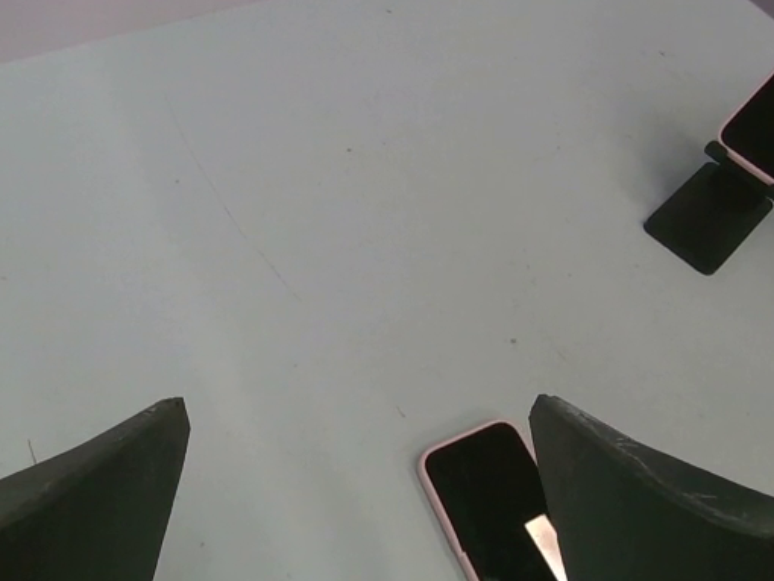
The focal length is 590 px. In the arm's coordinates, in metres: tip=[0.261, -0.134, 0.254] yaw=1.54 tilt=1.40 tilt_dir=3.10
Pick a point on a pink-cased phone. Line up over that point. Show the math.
Pink-cased phone: pixel (741, 160)
Going straight down, the gripper lands at: (338, 551)
Gap right in the picture ≈ 0.300 m
Gap up in the picture ≈ 0.271 m
Picture right, in the arm's axes = (cos(yaw), sin(yaw)) = (cos(1.54), sin(1.54)) = (0.031, 1.000)
Picture up, in the arm's axes = (-sin(yaw), cos(yaw)) = (-1.000, 0.031)
Move = gap right × picture right + gap up × picture up = 0.300 × (0.031, 1.000) + 0.271 × (-1.000, 0.031) = (-0.262, 0.308) m
New position = tip + move = (0.261, -0.134) + (-0.262, 0.308) = (-0.001, 0.174) m
Distance to move = √((-0.262)² + 0.308²) = 0.404 m
Lined up already (within 0.02 m)? 0.404 ≥ 0.02, so no
